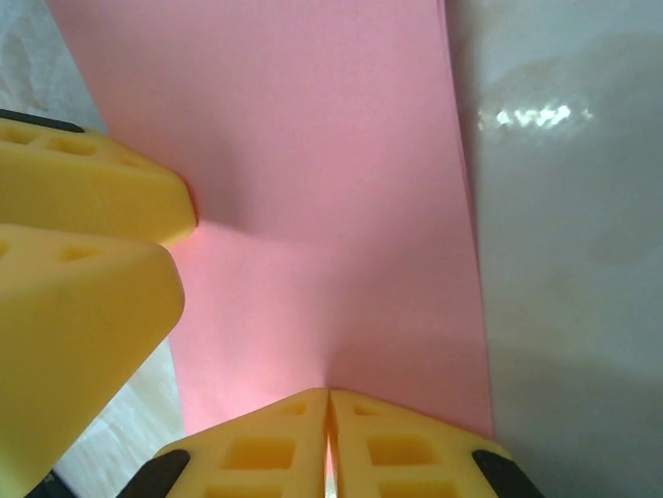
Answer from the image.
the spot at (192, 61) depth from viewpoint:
0.085 m.
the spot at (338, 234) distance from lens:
0.075 m.
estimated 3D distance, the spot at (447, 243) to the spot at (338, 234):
0.021 m.
